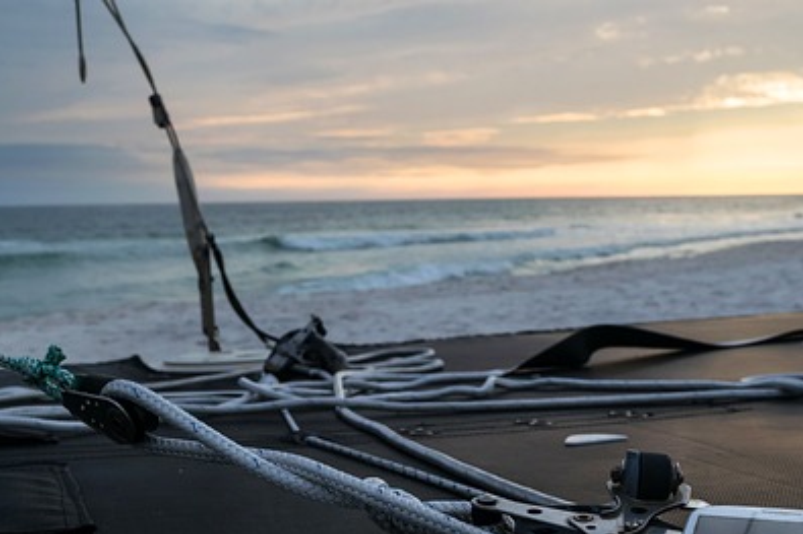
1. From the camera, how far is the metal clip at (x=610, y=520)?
Maybe 27 in.
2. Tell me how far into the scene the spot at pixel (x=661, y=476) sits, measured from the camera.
Maybe 27 in.
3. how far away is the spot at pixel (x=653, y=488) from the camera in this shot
I'd estimate 27 in.
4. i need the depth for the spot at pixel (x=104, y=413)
I'd estimate 28 in.
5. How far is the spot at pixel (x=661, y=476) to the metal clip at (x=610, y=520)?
Around 1 in.
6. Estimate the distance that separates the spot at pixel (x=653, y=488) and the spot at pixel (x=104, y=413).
It's about 9 in.
